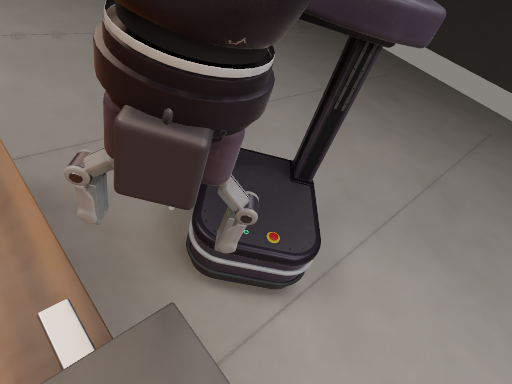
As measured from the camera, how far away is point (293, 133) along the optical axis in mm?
2165

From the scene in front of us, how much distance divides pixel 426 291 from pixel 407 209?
0.56 m

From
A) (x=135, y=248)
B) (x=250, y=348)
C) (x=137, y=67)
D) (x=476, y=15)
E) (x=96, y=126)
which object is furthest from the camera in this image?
(x=476, y=15)

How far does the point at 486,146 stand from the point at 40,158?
3392 mm

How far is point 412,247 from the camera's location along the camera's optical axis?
5.511 feet

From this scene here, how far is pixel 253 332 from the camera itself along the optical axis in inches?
44.79

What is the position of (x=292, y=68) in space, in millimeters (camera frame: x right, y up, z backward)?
(339, 1146, -2968)

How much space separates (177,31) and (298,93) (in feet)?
8.76

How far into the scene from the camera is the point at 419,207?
76.77 inches

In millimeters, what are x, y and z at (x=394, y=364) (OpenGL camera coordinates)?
(519, -646, -1198)

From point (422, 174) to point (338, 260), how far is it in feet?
3.85

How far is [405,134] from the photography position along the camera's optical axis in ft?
8.59

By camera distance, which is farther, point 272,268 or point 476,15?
point 476,15

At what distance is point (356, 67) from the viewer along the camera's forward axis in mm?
1024

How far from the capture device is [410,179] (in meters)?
2.15

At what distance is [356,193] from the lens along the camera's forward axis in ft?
6.17

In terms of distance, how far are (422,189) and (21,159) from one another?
2239mm

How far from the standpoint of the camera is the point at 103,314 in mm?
1051

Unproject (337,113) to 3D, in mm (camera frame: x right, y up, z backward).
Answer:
(291, 280, -1142)

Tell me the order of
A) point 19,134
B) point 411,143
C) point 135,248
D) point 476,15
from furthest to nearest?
point 476,15 → point 411,143 → point 19,134 → point 135,248

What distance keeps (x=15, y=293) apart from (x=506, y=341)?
182.9 centimetres

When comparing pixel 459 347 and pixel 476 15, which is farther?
pixel 476 15

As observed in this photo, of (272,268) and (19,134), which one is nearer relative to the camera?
(272,268)
